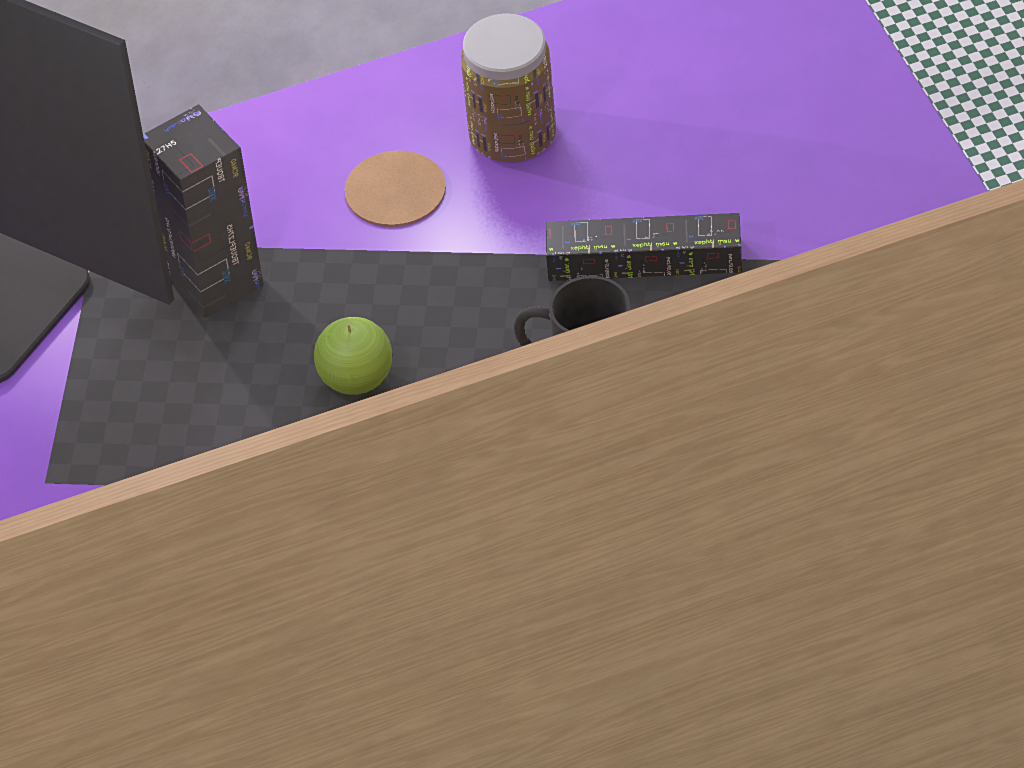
From the camera, how far is the jar at (508,88)? Round it. 409 cm
Compute the norm of the vector from the jar at (508,88) to the box at (203,210). Round it. 33 cm
distance from camera to the coaster at (395,188)? Round it. 415 cm
